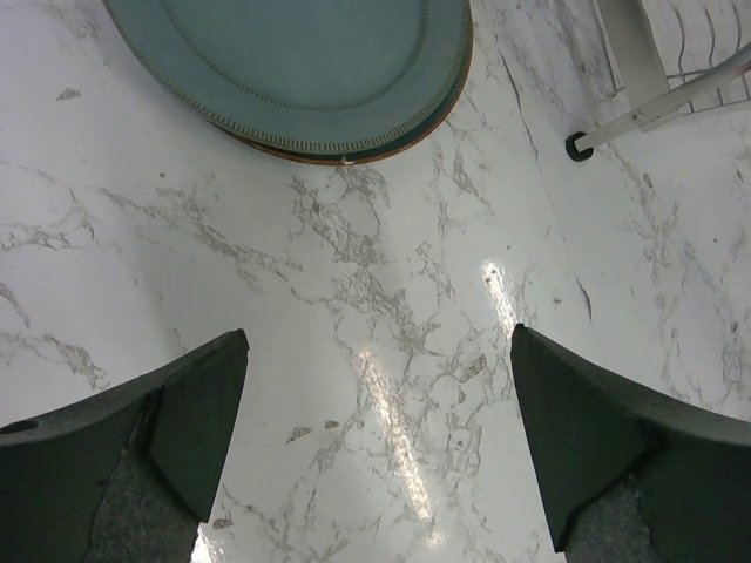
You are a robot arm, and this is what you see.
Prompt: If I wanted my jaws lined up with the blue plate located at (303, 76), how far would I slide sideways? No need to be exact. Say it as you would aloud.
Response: two inches to the left

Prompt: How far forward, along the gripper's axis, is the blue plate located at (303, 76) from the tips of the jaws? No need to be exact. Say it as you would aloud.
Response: seven inches

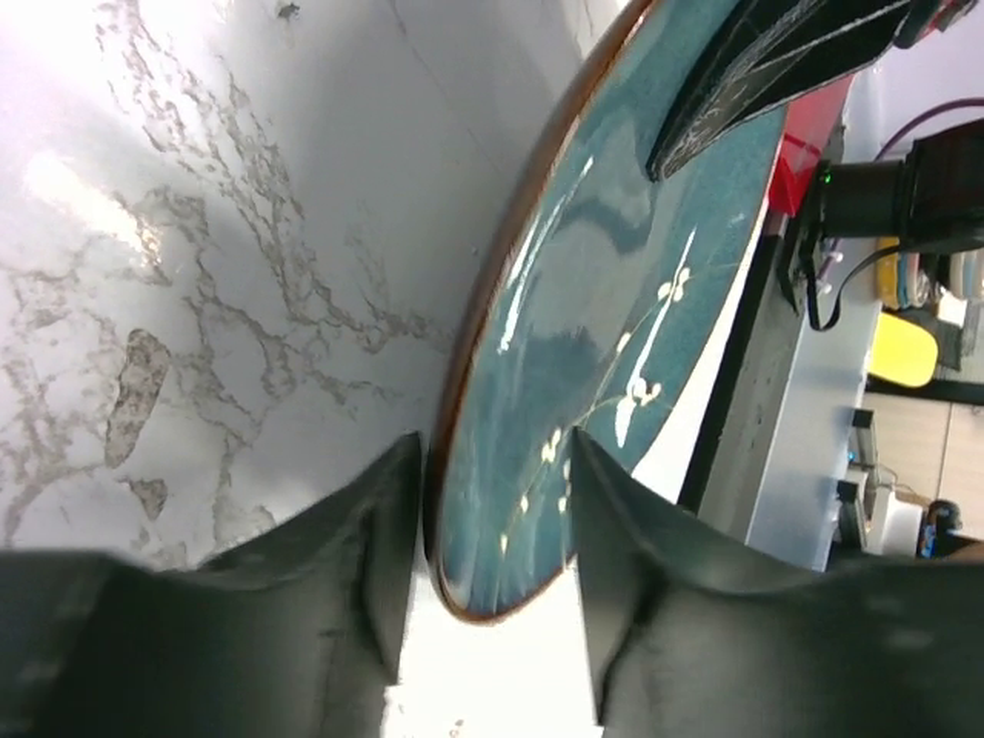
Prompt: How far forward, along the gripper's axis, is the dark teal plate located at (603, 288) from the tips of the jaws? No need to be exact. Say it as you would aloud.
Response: three inches

